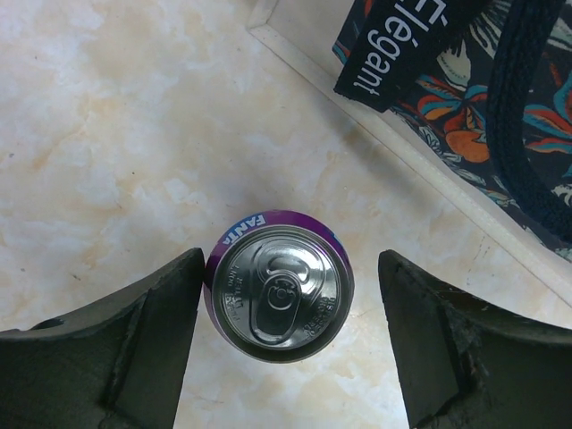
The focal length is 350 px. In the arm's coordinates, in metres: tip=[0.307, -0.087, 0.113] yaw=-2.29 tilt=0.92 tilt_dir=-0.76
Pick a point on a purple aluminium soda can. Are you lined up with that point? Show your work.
Purple aluminium soda can: at (279, 279)
Where the gripper would land if lowered straight down: (292, 259)
Gap right in the image ≈ -0.006 m
Gap up in the image ≈ -0.007 m
Image right, in the arm's axes = (cos(yaw), sin(yaw)) = (cos(-2.29), sin(-2.29)) = (-0.659, -0.752)
Image up, in the arm's axes = (-sin(yaw), cos(yaw)) = (0.752, -0.659)
Move = gap right · image right + gap up · image up = -0.006 · (-0.659, -0.752) + (-0.007) · (0.752, -0.659) = (-0.001, 0.009) m
Goal = tip + move = (0.307, -0.087) + (-0.001, 0.009) = (0.306, -0.078) m
Distance to move = √((-0.001)² + 0.009²) = 0.009 m
Lined up (within 0.02 m)? 0.009 < 0.02, so yes
